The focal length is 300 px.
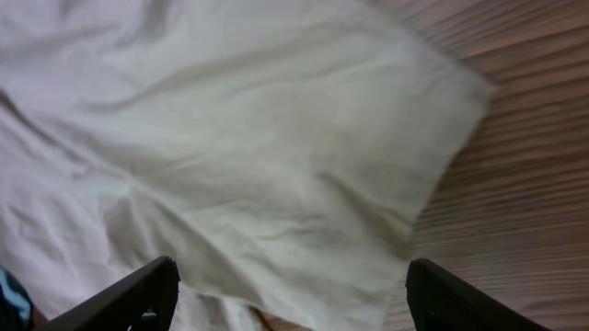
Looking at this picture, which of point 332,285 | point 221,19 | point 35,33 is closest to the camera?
point 221,19

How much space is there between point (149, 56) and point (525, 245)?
0.316 metres

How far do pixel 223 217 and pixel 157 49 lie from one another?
155mm

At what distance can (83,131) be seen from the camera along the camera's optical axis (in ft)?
1.013

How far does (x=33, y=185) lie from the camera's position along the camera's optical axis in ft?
1.193

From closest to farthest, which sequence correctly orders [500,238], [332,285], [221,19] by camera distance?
[500,238], [221,19], [332,285]

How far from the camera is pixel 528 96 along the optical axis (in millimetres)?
168

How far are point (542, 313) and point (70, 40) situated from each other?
449mm

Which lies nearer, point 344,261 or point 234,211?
point 344,261

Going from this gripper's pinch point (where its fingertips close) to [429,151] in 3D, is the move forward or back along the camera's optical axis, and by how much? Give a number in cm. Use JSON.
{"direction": "forward", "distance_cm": 10.0}

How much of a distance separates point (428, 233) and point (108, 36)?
0.316m

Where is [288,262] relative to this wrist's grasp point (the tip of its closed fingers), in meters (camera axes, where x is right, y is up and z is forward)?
(-0.003, -0.048, 0.158)

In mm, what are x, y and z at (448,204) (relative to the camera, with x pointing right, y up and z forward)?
(105, -27, 199)

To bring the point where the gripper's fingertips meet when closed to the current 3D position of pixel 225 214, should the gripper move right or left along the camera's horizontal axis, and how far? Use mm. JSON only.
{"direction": "left", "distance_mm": 58}

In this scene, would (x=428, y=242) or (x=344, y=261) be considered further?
(x=344, y=261)

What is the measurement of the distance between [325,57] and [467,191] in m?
0.129

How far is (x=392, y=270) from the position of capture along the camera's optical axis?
22.5 centimetres

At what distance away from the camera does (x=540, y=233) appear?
0.601ft

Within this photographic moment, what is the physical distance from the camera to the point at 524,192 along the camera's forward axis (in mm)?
181

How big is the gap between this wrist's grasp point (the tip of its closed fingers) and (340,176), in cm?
13.5

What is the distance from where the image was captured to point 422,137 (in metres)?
0.194

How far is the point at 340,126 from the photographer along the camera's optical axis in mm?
213

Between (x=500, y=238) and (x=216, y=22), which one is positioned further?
(x=216, y=22)

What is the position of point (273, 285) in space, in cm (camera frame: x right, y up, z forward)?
(-1.6, -10.6, 26.0)

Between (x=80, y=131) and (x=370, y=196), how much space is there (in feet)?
0.982

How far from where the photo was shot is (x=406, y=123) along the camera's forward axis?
19.6 centimetres

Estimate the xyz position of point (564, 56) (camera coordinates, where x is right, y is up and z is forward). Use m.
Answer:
(0.146, 0.058, 0.159)
